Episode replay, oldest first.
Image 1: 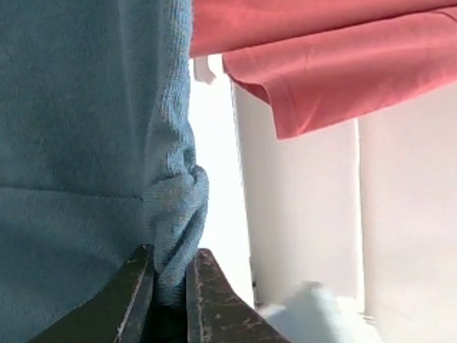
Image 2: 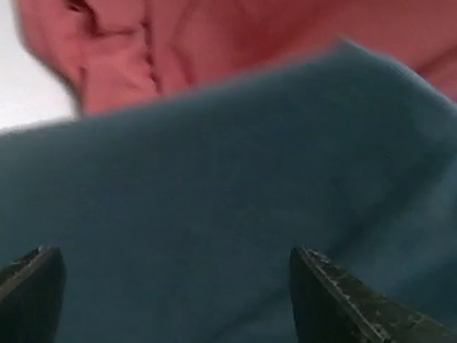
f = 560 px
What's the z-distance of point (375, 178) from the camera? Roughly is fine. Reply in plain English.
In camera coordinates, point (375, 178) has a depth of 18 cm.

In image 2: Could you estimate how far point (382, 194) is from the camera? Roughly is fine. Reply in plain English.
Judging by eye, point (382, 194) is 18 cm from the camera.

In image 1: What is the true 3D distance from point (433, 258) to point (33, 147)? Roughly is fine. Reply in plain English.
The distance from point (433, 258) to point (33, 147) is 66 cm.

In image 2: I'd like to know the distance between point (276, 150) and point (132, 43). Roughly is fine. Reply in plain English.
Straight-line distance, point (276, 150) to point (132, 43): 40 cm.

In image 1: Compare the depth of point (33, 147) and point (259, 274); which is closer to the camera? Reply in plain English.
Between point (33, 147) and point (259, 274), the one closer to the camera is point (33, 147).

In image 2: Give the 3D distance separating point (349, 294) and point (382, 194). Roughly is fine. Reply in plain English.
The real-world distance between point (349, 294) and point (382, 194) is approximately 8 cm.

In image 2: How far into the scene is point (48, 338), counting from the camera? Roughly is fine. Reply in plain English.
In camera coordinates, point (48, 338) has a depth of 13 cm.

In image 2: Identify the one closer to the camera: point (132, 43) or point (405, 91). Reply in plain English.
Of point (132, 43) and point (405, 91), the one in front from the camera's view is point (405, 91).

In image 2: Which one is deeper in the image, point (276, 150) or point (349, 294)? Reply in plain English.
Of point (349, 294) and point (276, 150), the one sitting further away is point (276, 150).

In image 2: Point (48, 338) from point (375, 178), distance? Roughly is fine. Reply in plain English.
Between point (48, 338) and point (375, 178), the distance is 11 cm.

